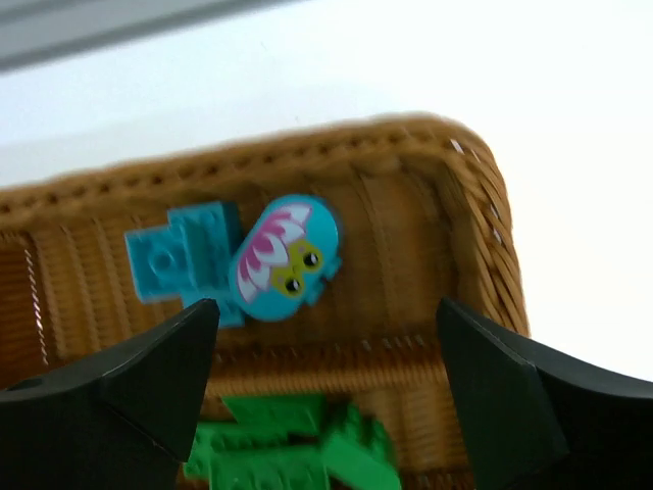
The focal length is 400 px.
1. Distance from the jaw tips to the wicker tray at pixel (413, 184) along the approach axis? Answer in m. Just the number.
0.083
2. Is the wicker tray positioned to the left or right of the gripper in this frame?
right
